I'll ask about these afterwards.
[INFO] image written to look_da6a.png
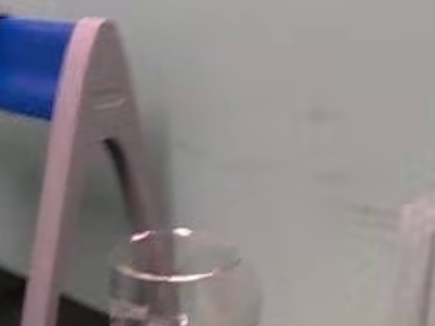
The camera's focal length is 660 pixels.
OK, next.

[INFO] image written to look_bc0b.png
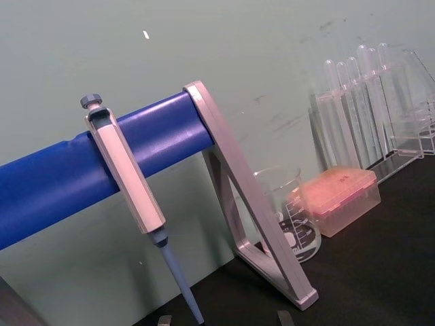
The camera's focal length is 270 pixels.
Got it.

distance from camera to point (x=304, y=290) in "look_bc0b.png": 338mm
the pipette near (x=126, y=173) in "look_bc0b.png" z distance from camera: 230mm
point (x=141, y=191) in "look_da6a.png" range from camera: 492mm
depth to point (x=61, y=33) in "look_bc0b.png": 379mm
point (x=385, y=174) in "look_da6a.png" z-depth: 421mm
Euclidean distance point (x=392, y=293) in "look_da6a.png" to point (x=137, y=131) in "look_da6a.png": 209mm
